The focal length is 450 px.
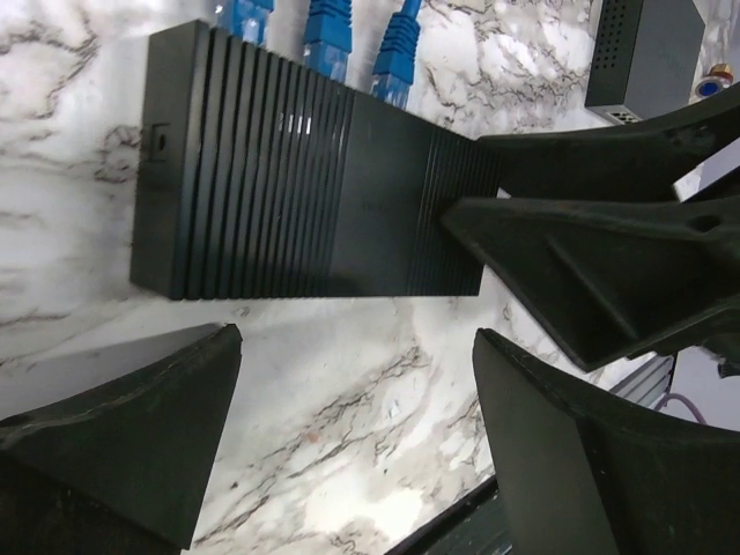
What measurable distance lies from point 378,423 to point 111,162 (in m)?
0.159

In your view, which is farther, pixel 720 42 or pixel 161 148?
pixel 720 42

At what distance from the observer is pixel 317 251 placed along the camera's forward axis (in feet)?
0.453

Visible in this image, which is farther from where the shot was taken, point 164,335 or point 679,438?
point 164,335

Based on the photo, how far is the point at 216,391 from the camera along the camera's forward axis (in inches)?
5.10

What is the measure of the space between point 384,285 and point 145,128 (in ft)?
0.287

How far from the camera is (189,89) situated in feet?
0.336

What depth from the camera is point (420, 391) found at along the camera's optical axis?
238 millimetres

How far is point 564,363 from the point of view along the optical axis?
0.378 meters

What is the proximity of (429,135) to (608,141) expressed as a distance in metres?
0.085

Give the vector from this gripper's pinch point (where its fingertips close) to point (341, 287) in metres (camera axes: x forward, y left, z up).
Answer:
(-0.002, 0.004, 0.017)

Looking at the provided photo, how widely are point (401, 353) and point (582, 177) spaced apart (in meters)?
0.116

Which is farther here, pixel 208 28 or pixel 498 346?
pixel 498 346

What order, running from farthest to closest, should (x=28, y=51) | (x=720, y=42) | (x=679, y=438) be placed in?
(x=720, y=42) > (x=28, y=51) > (x=679, y=438)

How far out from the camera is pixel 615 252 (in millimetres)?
152

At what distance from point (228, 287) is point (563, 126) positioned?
25.6cm

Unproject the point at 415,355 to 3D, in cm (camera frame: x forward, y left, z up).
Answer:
(22.8, -2.1, -3.6)

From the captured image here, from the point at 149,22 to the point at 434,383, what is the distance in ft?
0.654

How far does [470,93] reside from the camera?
21.6 cm

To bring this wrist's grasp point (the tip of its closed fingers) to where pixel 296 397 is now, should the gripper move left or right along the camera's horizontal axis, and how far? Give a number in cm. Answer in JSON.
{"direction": "left", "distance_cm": 2.4}

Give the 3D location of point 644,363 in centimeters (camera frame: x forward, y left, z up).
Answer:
(57.1, -34.5, -10.2)

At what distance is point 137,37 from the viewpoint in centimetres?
11.5

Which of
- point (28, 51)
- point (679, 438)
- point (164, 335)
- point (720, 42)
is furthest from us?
point (720, 42)

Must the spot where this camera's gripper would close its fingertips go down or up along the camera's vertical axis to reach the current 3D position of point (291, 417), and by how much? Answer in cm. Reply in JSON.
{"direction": "down", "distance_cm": 3.5}

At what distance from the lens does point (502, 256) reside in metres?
0.169

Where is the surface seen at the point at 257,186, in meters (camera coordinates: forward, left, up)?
(0.119, 0.030, 0.025)

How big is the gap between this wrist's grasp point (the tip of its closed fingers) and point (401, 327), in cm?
7.0
